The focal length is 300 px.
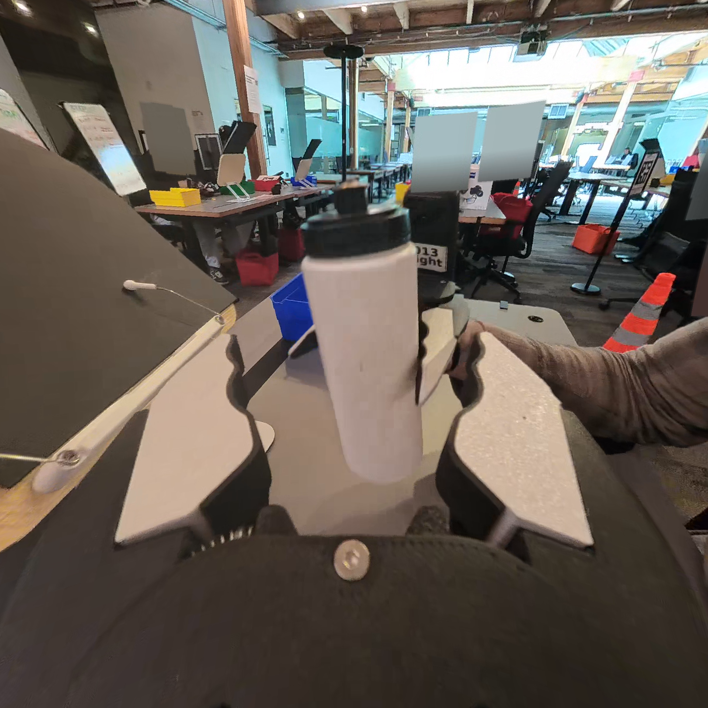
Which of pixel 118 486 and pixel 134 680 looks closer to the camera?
pixel 134 680

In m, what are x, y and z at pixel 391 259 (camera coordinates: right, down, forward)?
(0.020, -0.050, 0.158)

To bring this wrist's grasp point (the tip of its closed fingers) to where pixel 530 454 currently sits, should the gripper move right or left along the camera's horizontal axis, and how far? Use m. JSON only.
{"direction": "right", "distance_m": 0.042}

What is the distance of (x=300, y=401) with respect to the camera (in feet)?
1.60

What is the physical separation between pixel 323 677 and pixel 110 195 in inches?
19.16

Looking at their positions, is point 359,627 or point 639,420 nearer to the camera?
point 359,627

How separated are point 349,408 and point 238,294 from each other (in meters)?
2.75

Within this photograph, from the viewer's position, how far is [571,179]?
15.494ft

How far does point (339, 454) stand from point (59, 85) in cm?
785.6

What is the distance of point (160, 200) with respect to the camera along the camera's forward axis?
89.38 inches

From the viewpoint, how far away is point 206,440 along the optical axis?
0.243ft

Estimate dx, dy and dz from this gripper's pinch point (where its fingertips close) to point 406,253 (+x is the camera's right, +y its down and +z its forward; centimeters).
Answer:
(2.8, -4.5, 2.0)

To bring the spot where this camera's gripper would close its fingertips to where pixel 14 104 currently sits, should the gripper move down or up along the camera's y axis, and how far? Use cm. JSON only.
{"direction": "up", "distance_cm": 82.2}

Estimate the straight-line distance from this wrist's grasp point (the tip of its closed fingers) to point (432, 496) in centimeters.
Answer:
29.5

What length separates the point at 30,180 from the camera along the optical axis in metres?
0.30

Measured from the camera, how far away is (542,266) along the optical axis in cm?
336.1

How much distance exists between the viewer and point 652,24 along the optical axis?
431.5 cm

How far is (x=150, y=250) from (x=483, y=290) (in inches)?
111.31

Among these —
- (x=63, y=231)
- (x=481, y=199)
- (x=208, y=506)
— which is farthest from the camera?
(x=481, y=199)

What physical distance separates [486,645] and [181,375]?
0.10 m

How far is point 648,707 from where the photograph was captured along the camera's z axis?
37 millimetres

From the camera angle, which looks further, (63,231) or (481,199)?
(481,199)

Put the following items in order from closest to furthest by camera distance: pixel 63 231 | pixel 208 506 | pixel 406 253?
pixel 208 506
pixel 406 253
pixel 63 231

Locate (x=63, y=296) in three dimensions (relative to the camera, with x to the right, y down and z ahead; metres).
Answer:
(-0.250, -0.050, 0.257)

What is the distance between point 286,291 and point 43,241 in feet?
1.29

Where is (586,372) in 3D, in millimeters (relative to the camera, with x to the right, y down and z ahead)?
(283, 22, 361)

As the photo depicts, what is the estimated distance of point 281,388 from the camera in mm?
515
